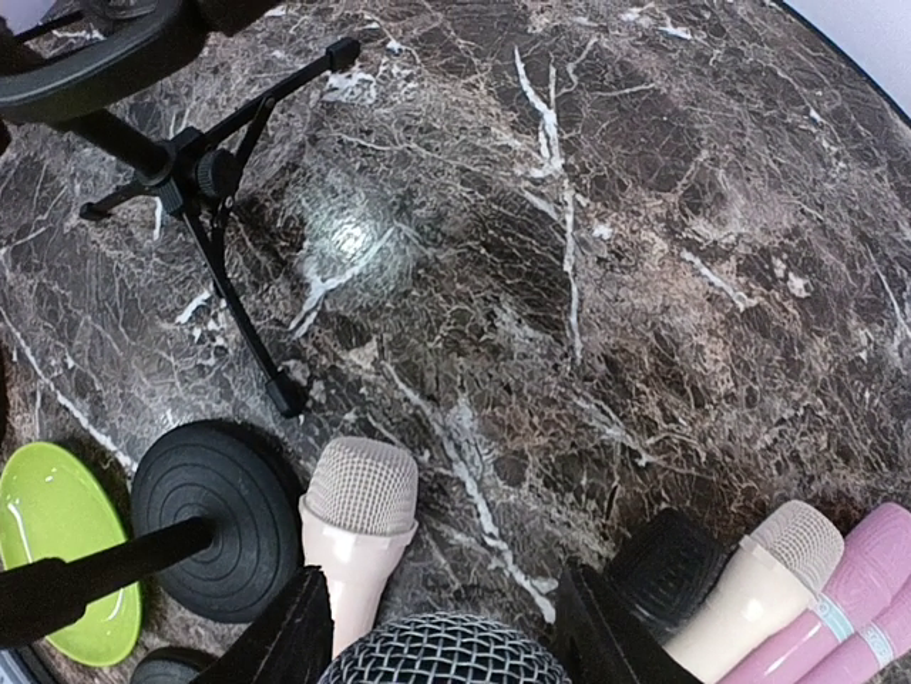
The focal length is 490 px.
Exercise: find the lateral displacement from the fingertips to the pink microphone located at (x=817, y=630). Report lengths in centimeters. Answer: right: 17.5
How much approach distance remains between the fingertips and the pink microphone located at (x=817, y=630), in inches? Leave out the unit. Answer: 0.7
